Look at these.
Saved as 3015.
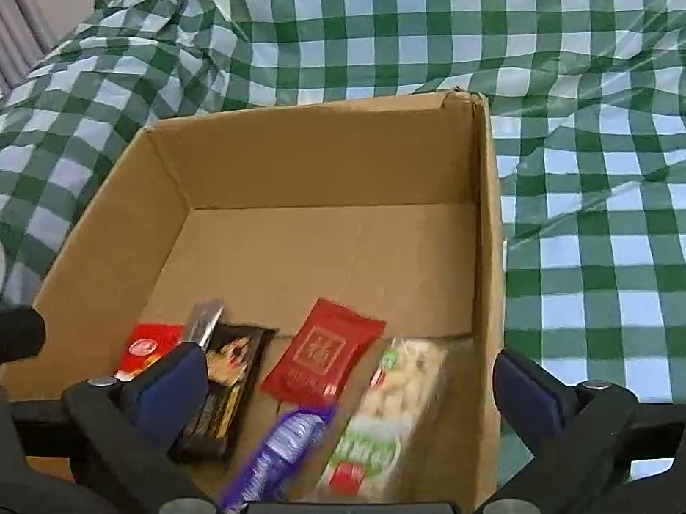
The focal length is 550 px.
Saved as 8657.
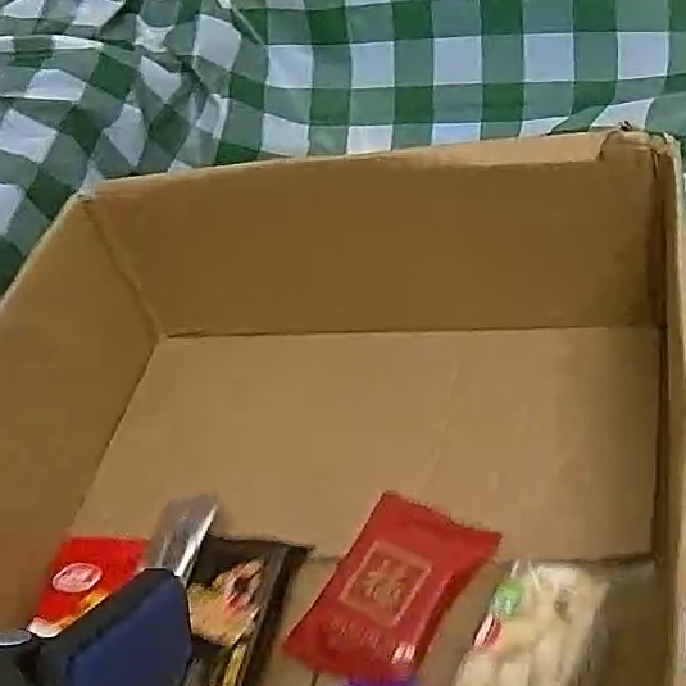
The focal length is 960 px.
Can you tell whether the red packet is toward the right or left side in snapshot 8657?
left
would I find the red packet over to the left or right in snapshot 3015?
left
